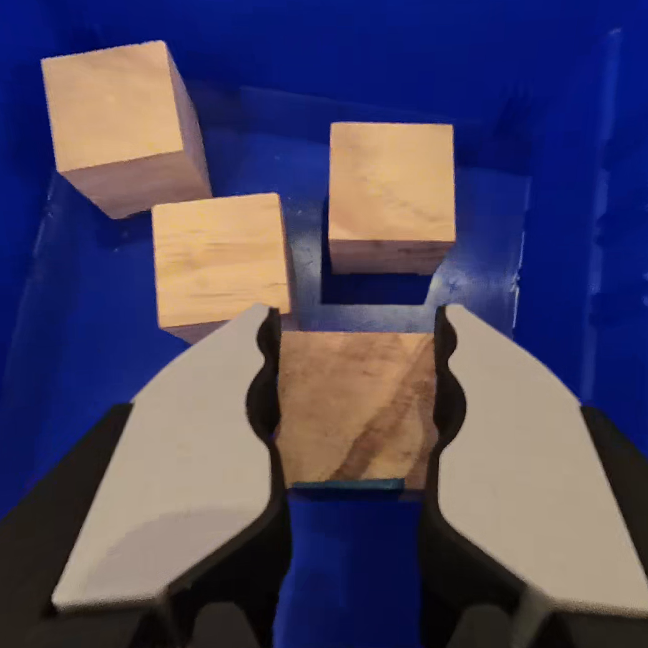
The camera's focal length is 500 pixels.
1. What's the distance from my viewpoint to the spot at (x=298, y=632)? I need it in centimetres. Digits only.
17.1
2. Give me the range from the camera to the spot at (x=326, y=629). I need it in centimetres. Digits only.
17.0
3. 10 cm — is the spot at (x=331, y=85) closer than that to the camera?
no
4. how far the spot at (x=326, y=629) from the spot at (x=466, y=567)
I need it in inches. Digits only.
5.1
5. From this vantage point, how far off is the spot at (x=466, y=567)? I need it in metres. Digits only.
0.066
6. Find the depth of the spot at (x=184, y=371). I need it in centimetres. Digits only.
10.2
